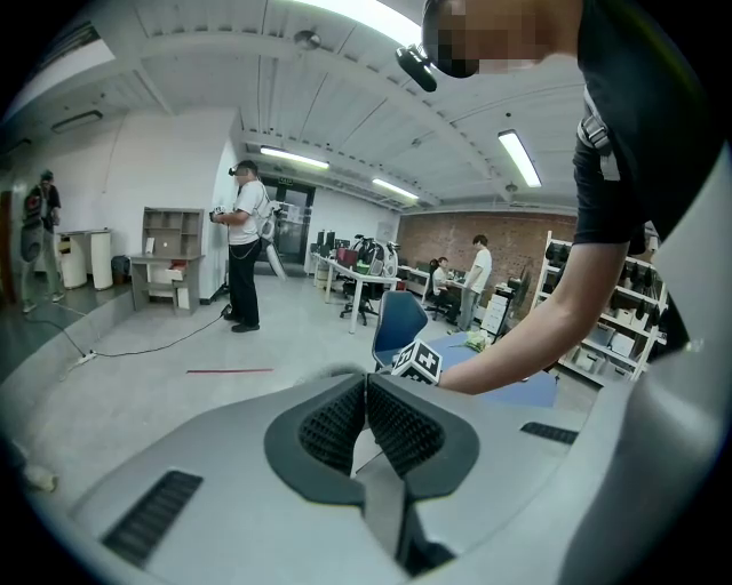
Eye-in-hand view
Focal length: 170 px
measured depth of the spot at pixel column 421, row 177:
3.53 m
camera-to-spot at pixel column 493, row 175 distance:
2.36 m
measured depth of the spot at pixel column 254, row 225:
1.44 m
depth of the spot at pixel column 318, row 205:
4.77 m
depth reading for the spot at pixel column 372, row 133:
2.27 m
